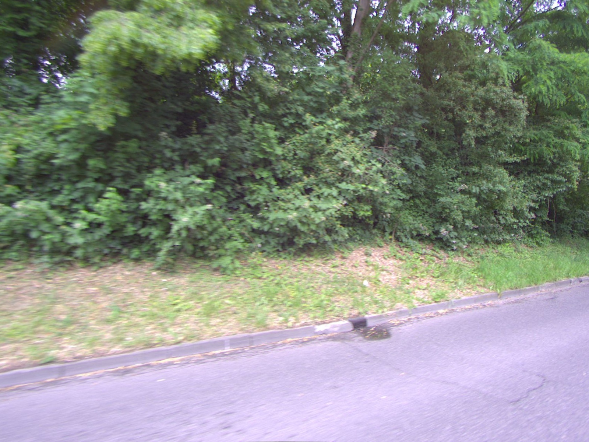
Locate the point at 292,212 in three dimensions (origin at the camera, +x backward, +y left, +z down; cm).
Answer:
(-677, 3, -15)

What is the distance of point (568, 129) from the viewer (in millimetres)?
12694

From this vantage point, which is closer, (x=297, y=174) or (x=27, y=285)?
(x=27, y=285)

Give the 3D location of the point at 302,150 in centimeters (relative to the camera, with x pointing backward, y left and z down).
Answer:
(-805, -18, -149)

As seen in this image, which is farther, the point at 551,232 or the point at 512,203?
the point at 551,232

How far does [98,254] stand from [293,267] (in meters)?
3.34

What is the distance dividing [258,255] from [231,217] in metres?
0.90

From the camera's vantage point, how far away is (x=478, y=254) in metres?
10.1

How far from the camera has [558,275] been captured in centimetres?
1030

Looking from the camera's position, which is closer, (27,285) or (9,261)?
(27,285)

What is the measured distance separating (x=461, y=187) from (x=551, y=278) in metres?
3.31

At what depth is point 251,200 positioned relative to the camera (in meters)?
6.93

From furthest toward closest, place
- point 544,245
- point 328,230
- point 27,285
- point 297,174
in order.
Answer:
point 544,245
point 328,230
point 297,174
point 27,285

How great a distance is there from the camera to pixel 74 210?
5.27 meters

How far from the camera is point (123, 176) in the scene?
5.41 metres

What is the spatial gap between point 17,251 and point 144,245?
1.67m

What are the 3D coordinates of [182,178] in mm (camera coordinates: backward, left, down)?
(-6155, 1916, -699)

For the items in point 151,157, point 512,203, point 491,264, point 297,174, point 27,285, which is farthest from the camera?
point 512,203

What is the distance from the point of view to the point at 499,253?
447 inches

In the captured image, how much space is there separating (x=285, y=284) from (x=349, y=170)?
3.06 metres

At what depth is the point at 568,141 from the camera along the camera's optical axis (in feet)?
41.4

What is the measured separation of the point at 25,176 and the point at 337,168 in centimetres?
558

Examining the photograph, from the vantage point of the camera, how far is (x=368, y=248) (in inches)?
343
